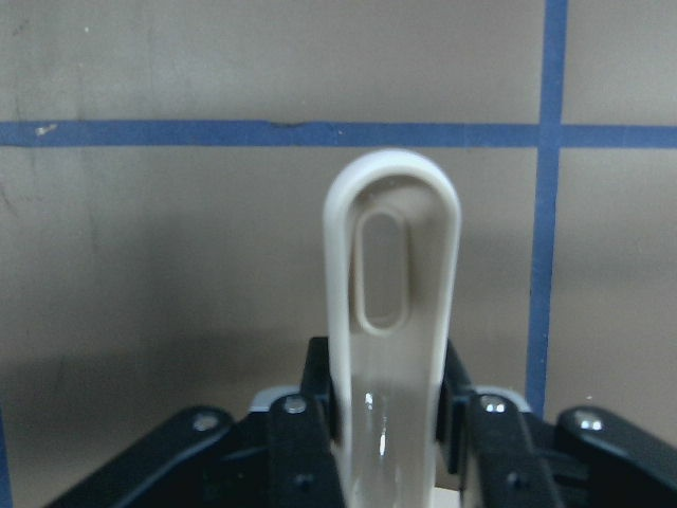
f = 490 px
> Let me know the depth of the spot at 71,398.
Depth: 198 mm.
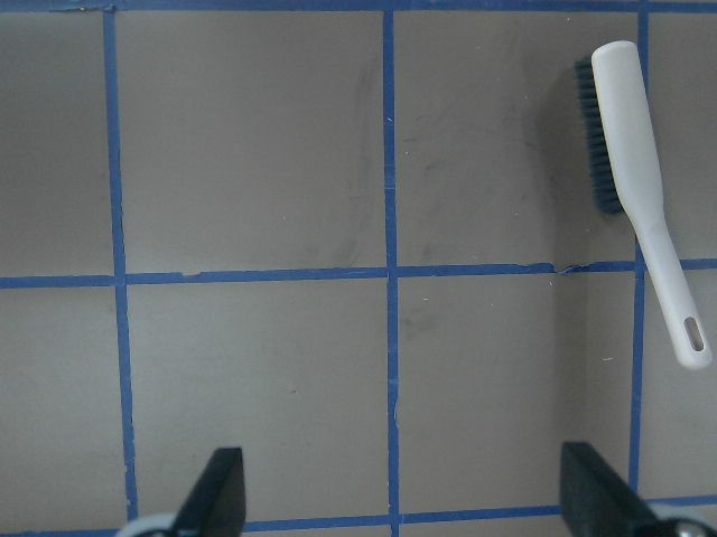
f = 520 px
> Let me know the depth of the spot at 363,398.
Depth: 489 mm.
